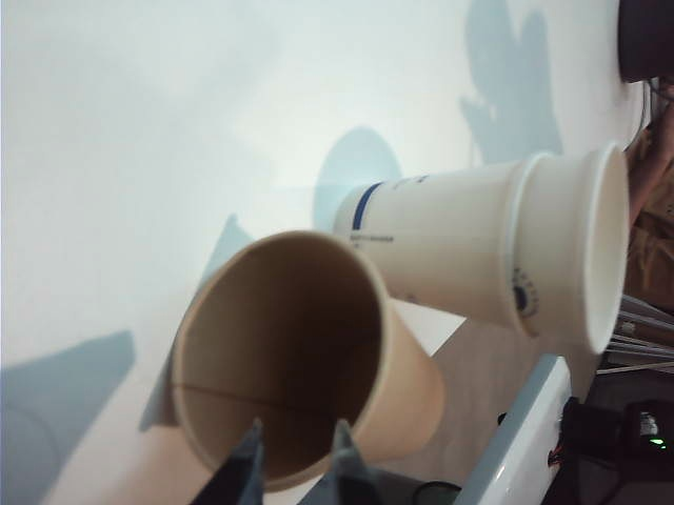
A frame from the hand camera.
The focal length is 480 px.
The white cups at pixel x=496, y=247 lies ahead of the gripper tips, along the gripper axis, by 3.2 inches.
The left/right displacement of the white cups at pixel x=496, y=247 relative to the tool tip is 2.4 inches to the right.
